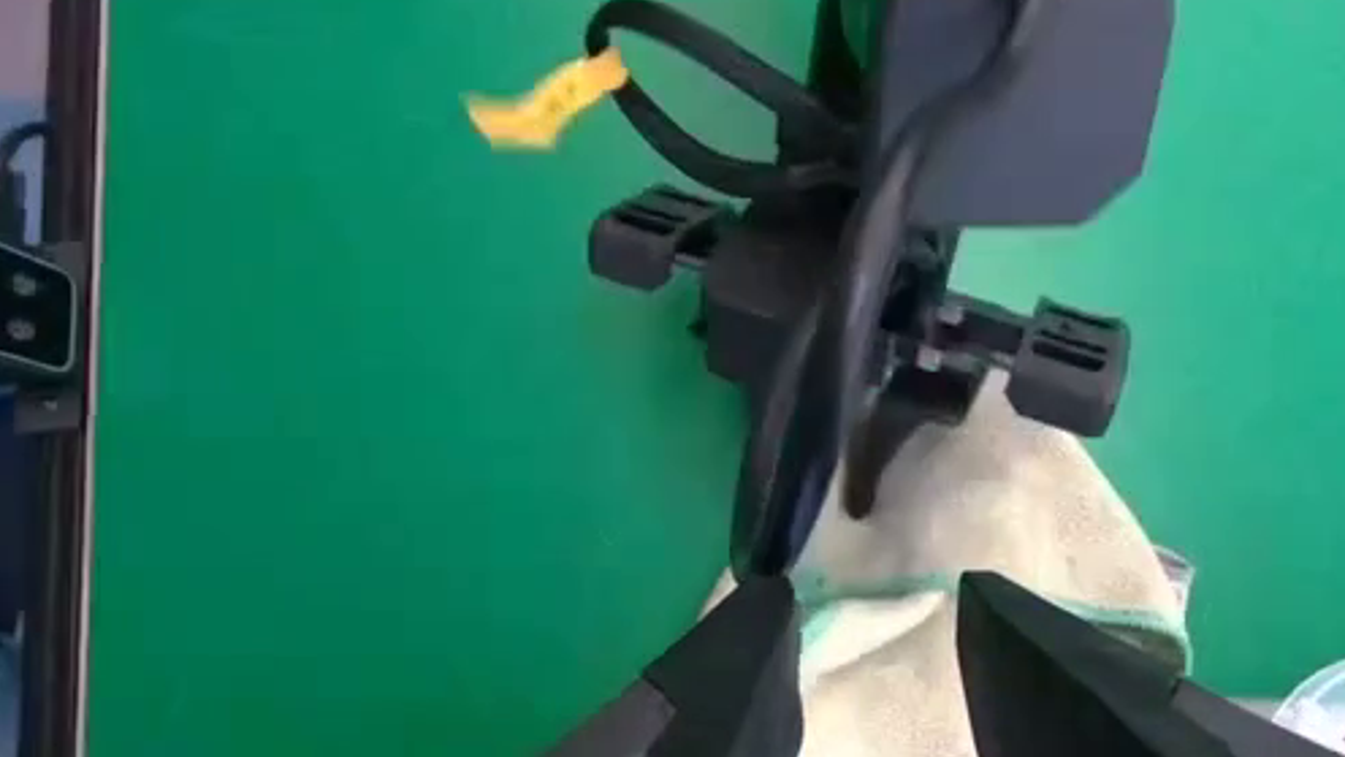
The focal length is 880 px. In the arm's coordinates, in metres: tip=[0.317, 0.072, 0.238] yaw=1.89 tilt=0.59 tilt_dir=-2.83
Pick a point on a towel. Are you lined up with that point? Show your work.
Towel: pixel (1015, 546)
Where the gripper would land: (828, 641)
Gap right in the image ≈ 0.065 m
Gap up in the image ≈ 0.031 m
Image right, in the arm's axes = (cos(yaw), sin(yaw)) = (cos(1.89), sin(1.89)) = (-0.314, 0.949)
Image up, in the arm's axes = (-sin(yaw), cos(yaw)) = (-0.949, -0.314)
Move = gap right × image right + gap up × image up = 0.065 × (-0.314, 0.949) + 0.031 × (-0.949, -0.314) = (-0.050, 0.052) m
Target = tip + move = (0.317, 0.072) + (-0.050, 0.052) = (0.267, 0.124) m
Distance to move = √((-0.050)² + 0.052²) = 0.072 m
Lined up (within 0.02 m)? 0.072 ≥ 0.02, so no
